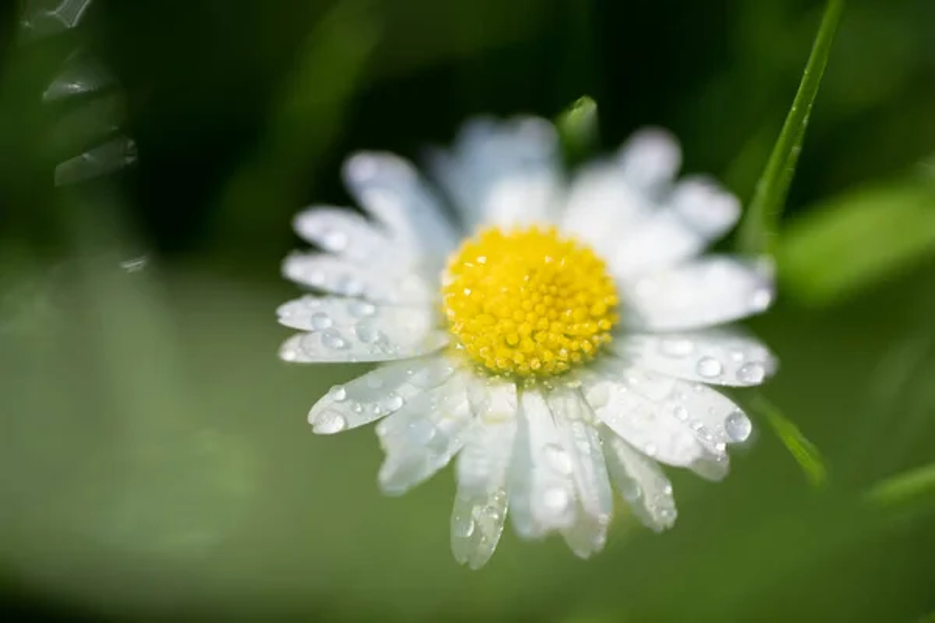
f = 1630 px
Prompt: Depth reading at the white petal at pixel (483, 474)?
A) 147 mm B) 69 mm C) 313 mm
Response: B

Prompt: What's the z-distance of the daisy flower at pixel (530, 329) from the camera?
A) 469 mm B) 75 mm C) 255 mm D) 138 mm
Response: B

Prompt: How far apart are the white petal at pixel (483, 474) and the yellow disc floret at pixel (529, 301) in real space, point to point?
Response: 10 mm

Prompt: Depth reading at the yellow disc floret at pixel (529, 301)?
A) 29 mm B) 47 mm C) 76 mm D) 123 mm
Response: C

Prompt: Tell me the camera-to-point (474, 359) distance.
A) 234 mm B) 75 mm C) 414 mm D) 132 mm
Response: B

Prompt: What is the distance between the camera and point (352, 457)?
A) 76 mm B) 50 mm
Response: A

